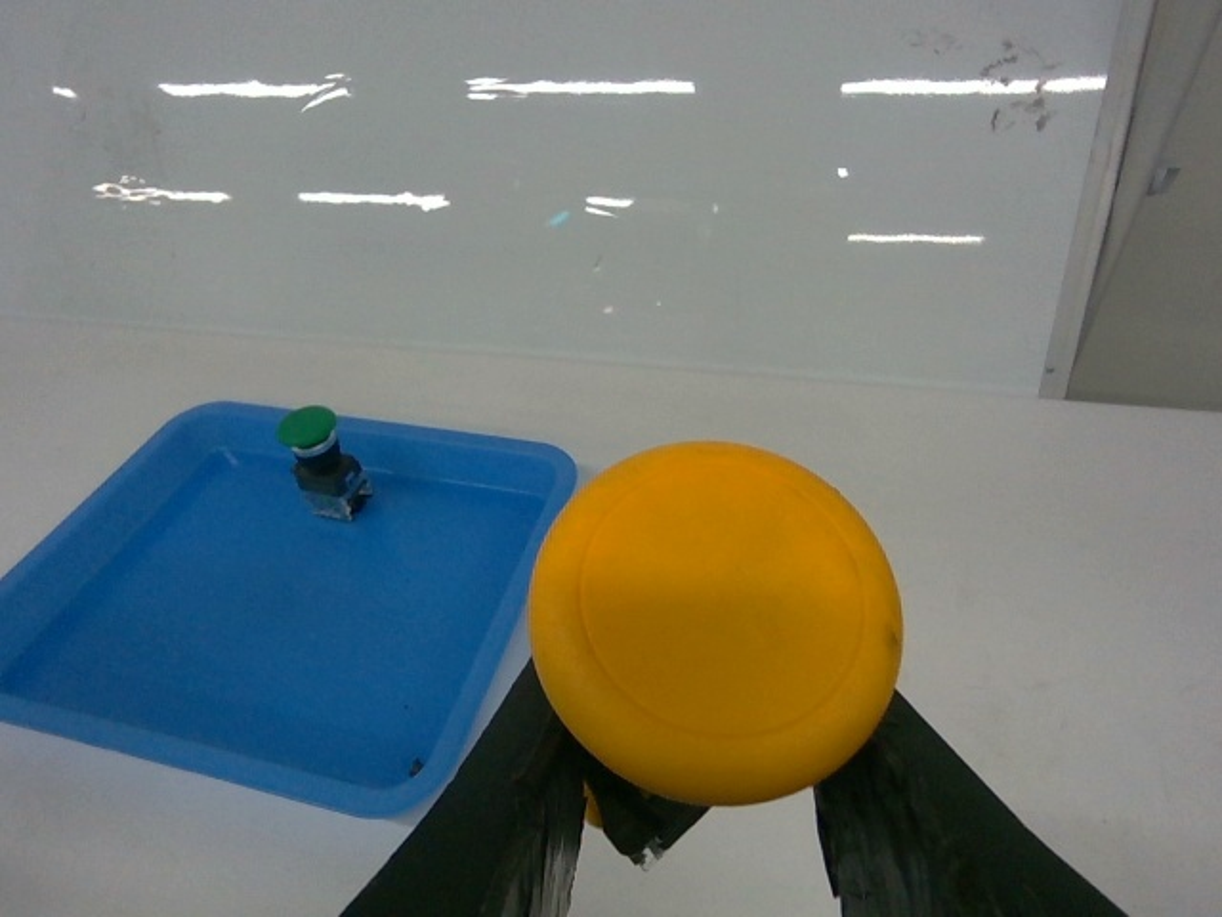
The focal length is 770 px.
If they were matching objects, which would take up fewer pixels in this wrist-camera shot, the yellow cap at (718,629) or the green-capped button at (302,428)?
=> the green-capped button
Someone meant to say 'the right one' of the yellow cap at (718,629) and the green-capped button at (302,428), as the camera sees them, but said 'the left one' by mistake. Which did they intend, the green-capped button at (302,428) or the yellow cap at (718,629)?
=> the yellow cap
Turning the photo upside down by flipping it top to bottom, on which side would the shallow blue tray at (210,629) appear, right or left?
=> left
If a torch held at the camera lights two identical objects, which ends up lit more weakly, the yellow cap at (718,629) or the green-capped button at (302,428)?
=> the green-capped button
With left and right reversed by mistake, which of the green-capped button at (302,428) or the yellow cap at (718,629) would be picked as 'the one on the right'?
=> the green-capped button
